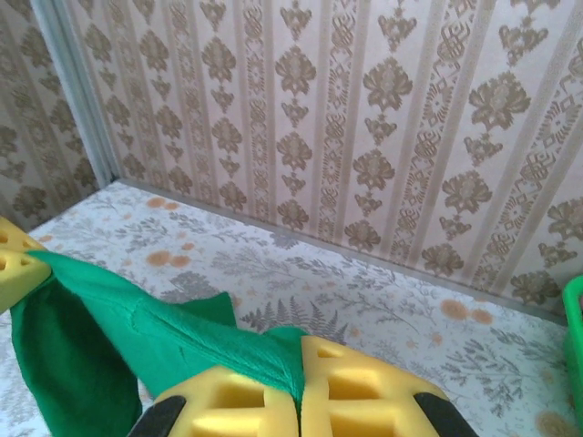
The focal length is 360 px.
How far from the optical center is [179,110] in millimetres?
688

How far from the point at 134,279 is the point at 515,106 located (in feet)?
2.004

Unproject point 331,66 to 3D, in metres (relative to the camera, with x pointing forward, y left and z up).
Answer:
(0.511, -0.053, 0.220)

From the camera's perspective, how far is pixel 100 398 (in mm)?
238

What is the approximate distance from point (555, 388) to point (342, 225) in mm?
381

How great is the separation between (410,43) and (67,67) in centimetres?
66.8

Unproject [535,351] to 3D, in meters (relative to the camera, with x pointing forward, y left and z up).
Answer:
(0.489, -0.335, -0.186)

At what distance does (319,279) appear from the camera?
59.5 cm

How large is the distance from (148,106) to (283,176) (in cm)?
32.1

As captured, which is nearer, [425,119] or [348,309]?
[425,119]

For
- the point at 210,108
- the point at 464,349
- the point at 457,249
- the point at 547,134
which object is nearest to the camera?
the point at 547,134

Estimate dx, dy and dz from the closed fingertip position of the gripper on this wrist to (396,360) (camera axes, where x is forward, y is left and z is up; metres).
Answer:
(0.385, -0.137, -0.156)

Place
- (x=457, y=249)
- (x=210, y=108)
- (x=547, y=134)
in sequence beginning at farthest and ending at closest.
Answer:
1. (x=210, y=108)
2. (x=457, y=249)
3. (x=547, y=134)

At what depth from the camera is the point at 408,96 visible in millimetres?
485

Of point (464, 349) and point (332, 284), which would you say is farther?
point (332, 284)

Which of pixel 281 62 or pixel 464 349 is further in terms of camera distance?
pixel 281 62

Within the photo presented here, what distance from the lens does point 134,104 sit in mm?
732

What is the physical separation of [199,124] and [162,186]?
22.6 centimetres

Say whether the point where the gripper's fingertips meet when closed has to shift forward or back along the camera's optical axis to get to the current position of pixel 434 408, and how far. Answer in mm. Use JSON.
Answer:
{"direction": "back", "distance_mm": 35}

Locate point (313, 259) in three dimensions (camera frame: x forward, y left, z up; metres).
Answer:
(0.631, -0.035, -0.074)

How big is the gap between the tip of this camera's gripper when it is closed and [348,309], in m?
0.471

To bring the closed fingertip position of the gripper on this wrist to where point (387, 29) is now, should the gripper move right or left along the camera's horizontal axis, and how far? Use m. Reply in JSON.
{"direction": "right", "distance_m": 0.119}

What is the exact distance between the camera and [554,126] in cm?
42.9

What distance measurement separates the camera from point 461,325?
524 millimetres

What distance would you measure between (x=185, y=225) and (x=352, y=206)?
1.086 ft

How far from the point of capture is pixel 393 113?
1.662ft

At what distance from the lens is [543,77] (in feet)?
1.340
